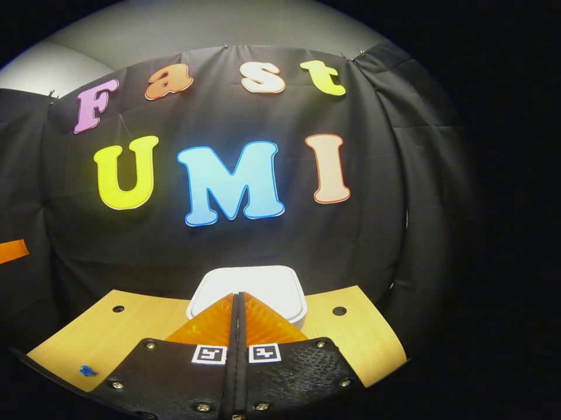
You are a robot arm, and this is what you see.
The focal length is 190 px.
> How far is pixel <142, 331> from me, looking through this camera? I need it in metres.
0.326 m
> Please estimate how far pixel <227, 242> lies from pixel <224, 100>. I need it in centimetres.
58.4 cm
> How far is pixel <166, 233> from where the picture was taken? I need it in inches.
21.7 in
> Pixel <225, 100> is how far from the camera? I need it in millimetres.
548 mm
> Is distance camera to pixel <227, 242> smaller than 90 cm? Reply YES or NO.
YES
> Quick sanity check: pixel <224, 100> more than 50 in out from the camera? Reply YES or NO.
NO
